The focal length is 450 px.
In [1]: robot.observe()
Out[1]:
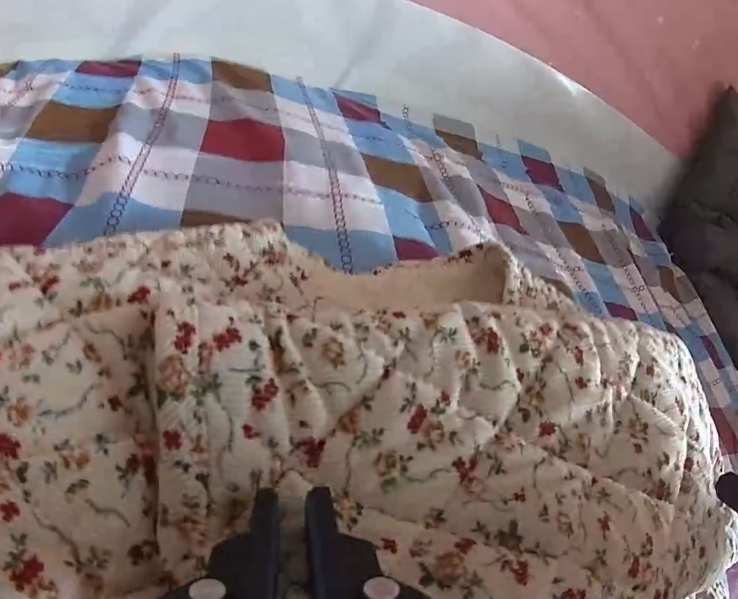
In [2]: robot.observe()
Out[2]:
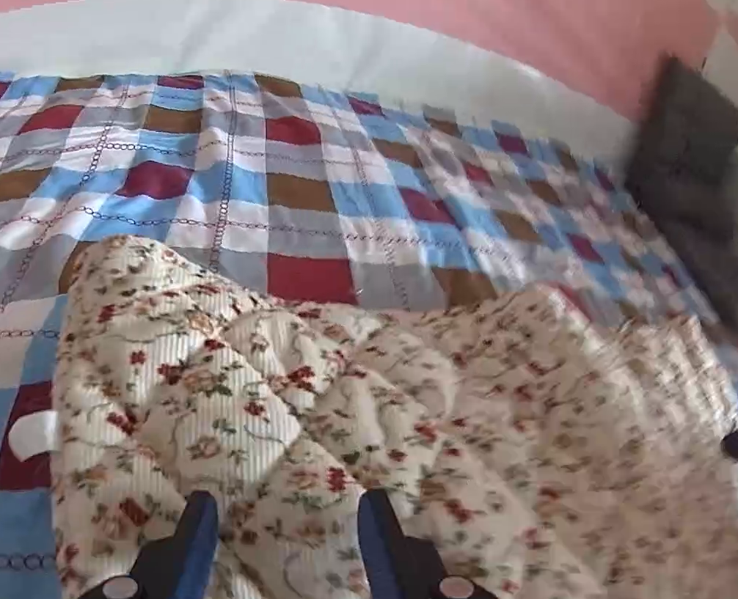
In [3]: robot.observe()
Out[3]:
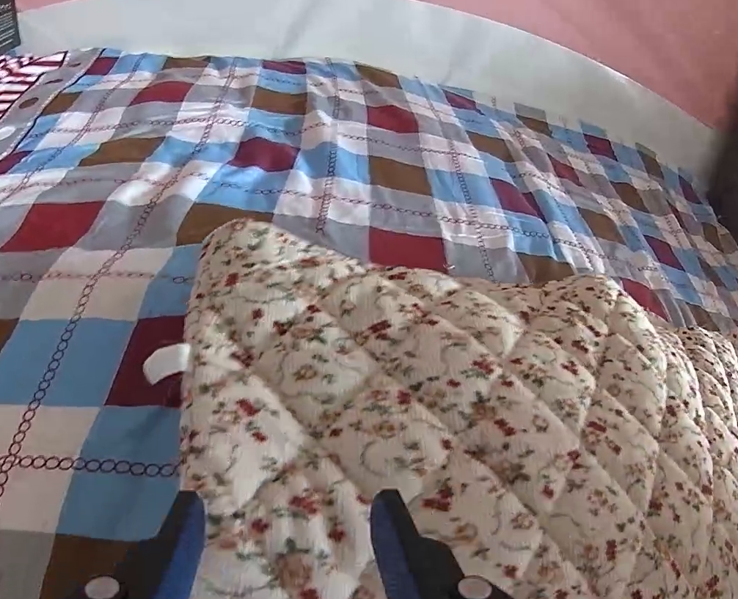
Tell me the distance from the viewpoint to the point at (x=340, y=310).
The estimated depth of the point at (x=340, y=310) from the camera is 20.2 cm.
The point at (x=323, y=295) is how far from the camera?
Seen from the camera, the point at (x=323, y=295) lies at a depth of 20.8 cm.
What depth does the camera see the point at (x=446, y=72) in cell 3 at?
The camera depth at the point at (x=446, y=72) in cell 3 is 77.0 cm.
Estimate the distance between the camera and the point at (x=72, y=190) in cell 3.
The z-distance from the camera to the point at (x=72, y=190) in cell 3 is 35.4 cm.
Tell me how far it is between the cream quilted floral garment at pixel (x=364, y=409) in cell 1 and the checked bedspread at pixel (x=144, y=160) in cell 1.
The distance separating the cream quilted floral garment at pixel (x=364, y=409) in cell 1 and the checked bedspread at pixel (x=144, y=160) in cell 1 is roughly 28.1 cm.
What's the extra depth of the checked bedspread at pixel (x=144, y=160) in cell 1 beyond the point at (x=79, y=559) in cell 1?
The checked bedspread at pixel (x=144, y=160) in cell 1 is more remote from the camera than the point at (x=79, y=559) in cell 1 by 22.5 cm.
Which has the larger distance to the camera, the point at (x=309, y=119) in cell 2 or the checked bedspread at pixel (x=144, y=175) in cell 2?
Of the point at (x=309, y=119) in cell 2 and the checked bedspread at pixel (x=144, y=175) in cell 2, the camera is farther from the point at (x=309, y=119) in cell 2.
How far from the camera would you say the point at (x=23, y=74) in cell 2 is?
The photo places the point at (x=23, y=74) in cell 2 at a depth of 52.4 cm.
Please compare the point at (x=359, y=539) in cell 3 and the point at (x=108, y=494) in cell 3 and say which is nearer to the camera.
Comparing how far the point at (x=359, y=539) in cell 3 and the point at (x=108, y=494) in cell 3 are from the camera, the nearer is the point at (x=359, y=539) in cell 3.
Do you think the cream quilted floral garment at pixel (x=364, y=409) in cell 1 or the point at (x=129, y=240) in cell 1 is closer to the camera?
The nearer to the camera, of the cream quilted floral garment at pixel (x=364, y=409) in cell 1 and the point at (x=129, y=240) in cell 1, is the cream quilted floral garment at pixel (x=364, y=409) in cell 1.
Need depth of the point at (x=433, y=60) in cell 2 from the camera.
The point at (x=433, y=60) in cell 2 appears at a camera distance of 76.4 cm.
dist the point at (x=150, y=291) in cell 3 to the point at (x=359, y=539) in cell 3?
The vector from the point at (x=150, y=291) in cell 3 to the point at (x=359, y=539) in cell 3 has a length of 23.2 cm.
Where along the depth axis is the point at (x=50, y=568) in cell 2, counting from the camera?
The point at (x=50, y=568) in cell 2 sits 13.5 cm from the camera.
